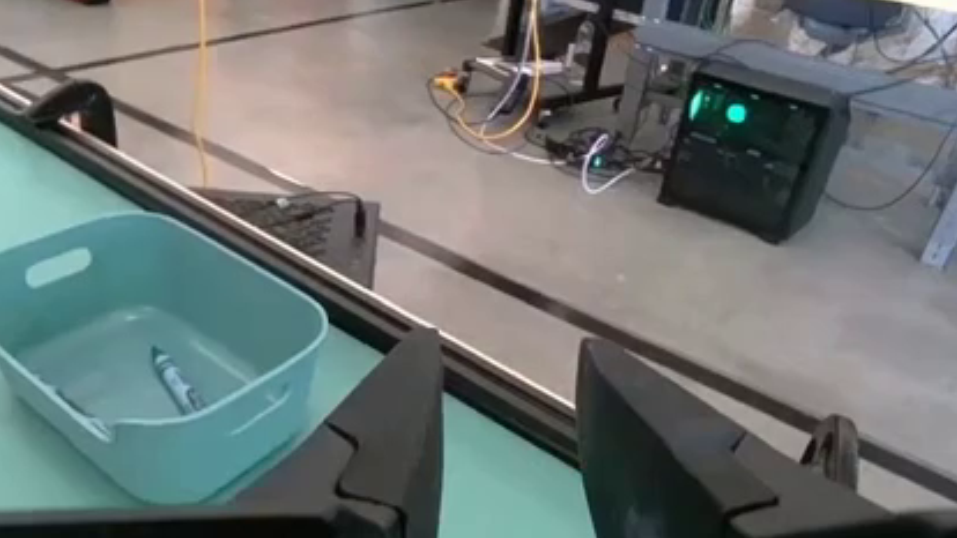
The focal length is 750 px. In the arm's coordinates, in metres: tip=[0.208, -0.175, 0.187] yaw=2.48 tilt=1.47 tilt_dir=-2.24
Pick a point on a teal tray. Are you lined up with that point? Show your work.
Teal tray: at (119, 287)
Where the gripper would land if lowered vertically: below the picture
Offset right in the picture ~ -0.174 m
Offset up in the picture ~ 0.255 m
Picture right, in the arm's axes = (cos(yaw), sin(yaw)) = (cos(2.48), sin(2.48)) = (-0.789, 0.614)
Picture up, in the arm's axes = (-sin(yaw), cos(yaw)) = (-0.614, -0.789)
Move = offset right * picture right + offset up * picture up = -0.174 * (-0.789, 0.614) + 0.255 * (-0.614, -0.789) = (-0.019, -0.308) m
New position = tip + move = (0.208, -0.175) + (-0.019, -0.308) = (0.189, -0.483) m
Distance to move = sqrt((-0.019)**2 + (-0.308)**2) = 0.309 m
Lined up (within 0.02 m)? 0.309 >= 0.02, so no
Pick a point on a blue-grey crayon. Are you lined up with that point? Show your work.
Blue-grey crayon: at (174, 389)
Where the gripper would land if lowered vertically: below the picture
Offset right in the picture ~ -0.128 m
Offset up in the picture ~ 0.201 m
Picture right, in the arm's axes = (cos(yaw), sin(yaw)) = (cos(2.48), sin(2.48)) = (-0.789, 0.614)
Picture up, in the arm's axes = (-sin(yaw), cos(yaw)) = (-0.614, -0.789)
Move = offset right * picture right + offset up * picture up = -0.128 * (-0.789, 0.614) + 0.201 * (-0.614, -0.789) = (-0.022, -0.237) m
New position = tip + move = (0.208, -0.175) + (-0.022, -0.237) = (0.186, -0.412) m
Distance to move = sqrt((-0.022)**2 + (-0.237)**2) = 0.238 m
Lined up (within 0.02 m)? 0.238 >= 0.02, so no
